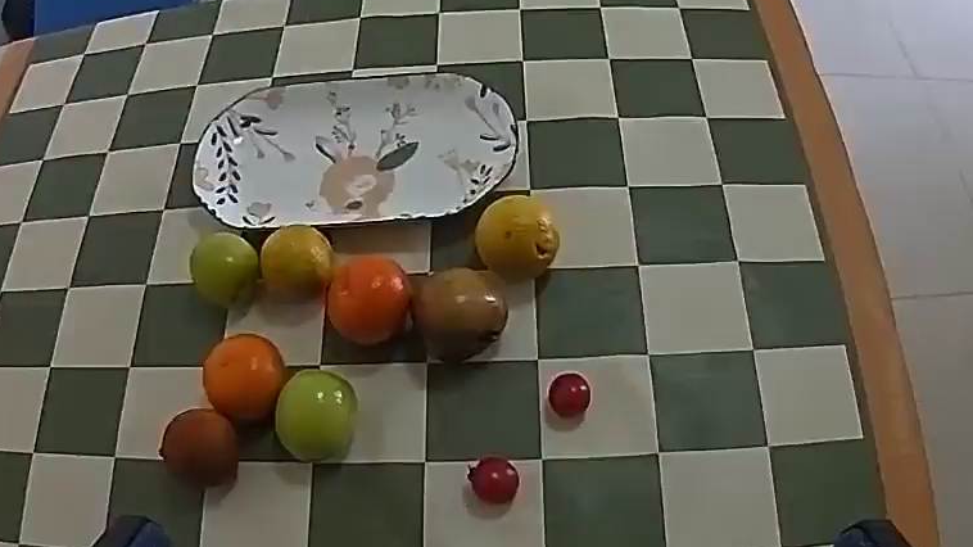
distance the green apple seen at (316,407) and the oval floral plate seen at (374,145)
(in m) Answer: 0.249m
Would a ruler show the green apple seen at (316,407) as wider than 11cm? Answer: no
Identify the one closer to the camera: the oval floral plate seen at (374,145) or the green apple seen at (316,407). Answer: the green apple
